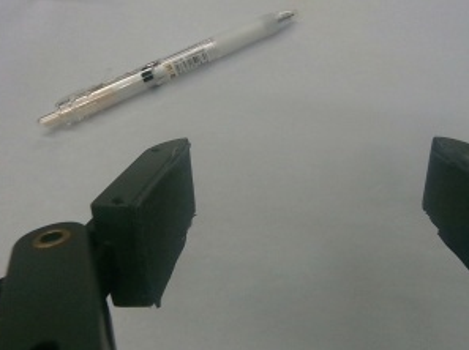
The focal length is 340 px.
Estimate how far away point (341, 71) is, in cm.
18.8
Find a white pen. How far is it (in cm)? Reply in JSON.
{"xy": [89, 101], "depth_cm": 17.4}
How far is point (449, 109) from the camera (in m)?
0.173
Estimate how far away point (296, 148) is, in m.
0.162
